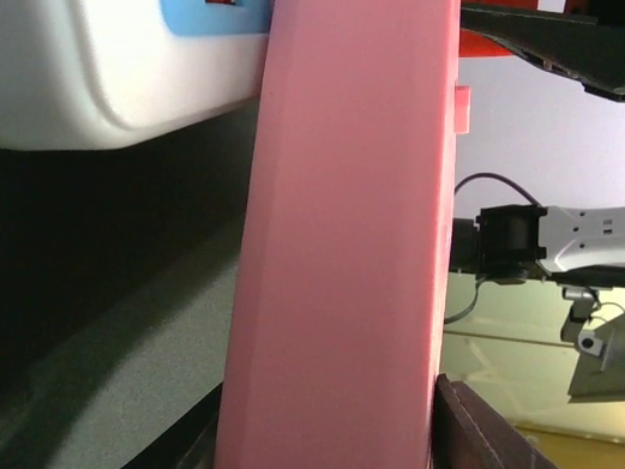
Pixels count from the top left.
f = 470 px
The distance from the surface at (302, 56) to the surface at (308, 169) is 0.019 metres.
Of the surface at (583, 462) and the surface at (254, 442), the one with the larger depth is the surface at (583, 462).
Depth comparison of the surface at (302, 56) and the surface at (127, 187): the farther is the surface at (127, 187).
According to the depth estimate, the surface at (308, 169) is 0.071 metres from the camera.
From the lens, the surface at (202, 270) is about 0.126 metres away.
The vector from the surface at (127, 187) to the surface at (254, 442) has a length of 0.057 metres.
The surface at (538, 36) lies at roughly 0.154 metres from the camera.
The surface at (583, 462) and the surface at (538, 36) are 3.108 metres apart.
